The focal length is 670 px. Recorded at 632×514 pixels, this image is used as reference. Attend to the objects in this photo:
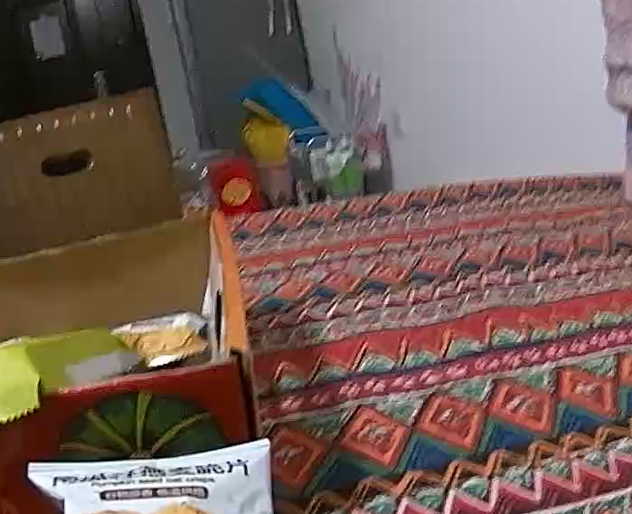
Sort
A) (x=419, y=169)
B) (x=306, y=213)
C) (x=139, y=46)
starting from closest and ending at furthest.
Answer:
(x=306, y=213) → (x=419, y=169) → (x=139, y=46)

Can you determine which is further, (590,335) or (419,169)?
(419,169)

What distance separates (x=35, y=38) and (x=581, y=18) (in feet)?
14.23

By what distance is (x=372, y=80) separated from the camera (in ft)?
6.89

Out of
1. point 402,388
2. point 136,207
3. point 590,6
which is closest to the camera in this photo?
point 402,388

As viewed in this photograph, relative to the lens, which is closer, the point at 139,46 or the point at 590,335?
the point at 590,335

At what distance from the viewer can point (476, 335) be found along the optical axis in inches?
14.30

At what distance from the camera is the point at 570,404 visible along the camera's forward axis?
283 mm

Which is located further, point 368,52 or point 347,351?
point 368,52

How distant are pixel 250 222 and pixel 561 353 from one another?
406 millimetres

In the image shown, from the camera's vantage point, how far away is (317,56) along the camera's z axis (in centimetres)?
281.9

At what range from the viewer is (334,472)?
25.3cm

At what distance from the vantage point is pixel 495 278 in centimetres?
44.7

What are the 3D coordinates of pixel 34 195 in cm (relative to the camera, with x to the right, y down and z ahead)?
(-49.4, -12.4, 113.2)

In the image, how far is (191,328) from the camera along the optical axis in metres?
0.38

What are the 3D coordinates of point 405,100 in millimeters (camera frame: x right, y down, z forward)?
(258, -437, 1839)

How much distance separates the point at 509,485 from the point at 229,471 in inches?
5.22

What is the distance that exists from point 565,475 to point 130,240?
0.28 meters

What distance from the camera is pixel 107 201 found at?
46.54 inches

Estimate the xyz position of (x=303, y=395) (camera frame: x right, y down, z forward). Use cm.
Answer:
(-0.6, 6.6, 31.6)

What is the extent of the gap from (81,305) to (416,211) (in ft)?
1.17

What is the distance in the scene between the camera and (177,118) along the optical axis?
4.71 meters

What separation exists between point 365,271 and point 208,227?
13.8 centimetres
